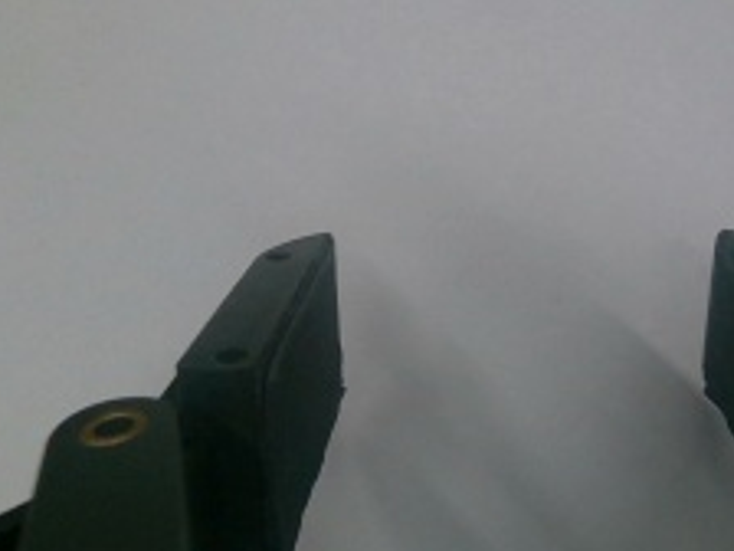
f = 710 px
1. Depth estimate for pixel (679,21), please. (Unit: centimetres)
approximately 14.6 cm
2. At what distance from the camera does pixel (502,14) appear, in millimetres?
approximately 156 mm
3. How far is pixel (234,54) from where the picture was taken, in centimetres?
approximately 16.4 cm
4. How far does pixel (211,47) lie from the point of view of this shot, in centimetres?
approximately 16.6 cm
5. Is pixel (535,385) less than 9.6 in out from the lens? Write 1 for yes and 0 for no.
1
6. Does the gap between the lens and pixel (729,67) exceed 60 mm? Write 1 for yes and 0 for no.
1
